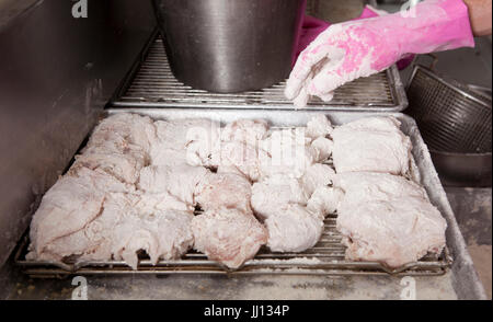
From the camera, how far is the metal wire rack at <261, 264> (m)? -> 0.573
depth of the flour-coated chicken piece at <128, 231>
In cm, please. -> 59.4
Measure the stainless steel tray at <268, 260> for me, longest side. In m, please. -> 0.433
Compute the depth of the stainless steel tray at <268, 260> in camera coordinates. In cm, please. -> 58.0
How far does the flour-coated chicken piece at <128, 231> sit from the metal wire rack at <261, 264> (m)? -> 0.140
